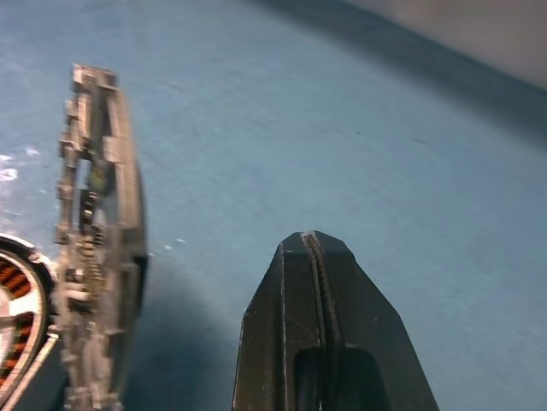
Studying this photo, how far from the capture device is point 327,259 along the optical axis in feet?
0.253

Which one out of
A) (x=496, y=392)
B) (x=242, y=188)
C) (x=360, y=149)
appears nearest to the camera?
(x=496, y=392)

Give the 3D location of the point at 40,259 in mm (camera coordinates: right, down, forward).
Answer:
(-104, 24, 151)

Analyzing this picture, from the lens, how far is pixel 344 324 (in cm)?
6.2

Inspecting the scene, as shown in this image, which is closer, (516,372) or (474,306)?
(516,372)

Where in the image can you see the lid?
[94,249]

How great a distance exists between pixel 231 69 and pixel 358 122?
5.78 inches

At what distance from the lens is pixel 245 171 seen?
10.06 inches

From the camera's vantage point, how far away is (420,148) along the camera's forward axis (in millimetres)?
306

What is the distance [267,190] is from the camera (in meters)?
0.245

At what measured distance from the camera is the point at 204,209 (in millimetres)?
224

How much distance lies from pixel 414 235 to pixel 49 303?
210mm

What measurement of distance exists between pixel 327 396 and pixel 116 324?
1.85 inches

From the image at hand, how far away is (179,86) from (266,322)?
0.305 meters

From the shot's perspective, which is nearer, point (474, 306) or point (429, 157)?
point (474, 306)

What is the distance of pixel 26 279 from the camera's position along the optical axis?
14.4cm

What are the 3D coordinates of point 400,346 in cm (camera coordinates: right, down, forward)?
(2.3, 2.5, 6.1)

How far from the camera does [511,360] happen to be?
17.7 cm
